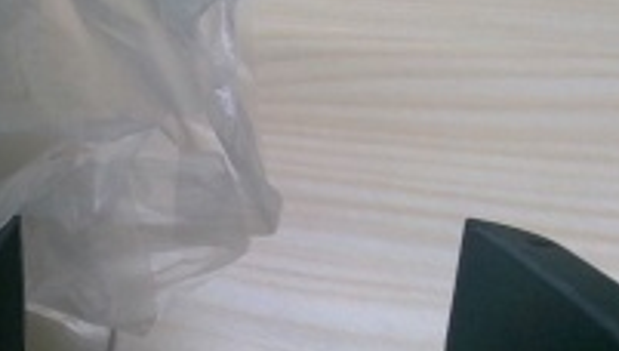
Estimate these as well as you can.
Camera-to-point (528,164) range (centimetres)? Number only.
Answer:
21
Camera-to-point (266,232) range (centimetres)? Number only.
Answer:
19
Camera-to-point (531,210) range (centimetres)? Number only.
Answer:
20
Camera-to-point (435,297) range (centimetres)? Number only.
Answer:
18
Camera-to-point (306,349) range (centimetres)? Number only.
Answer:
17
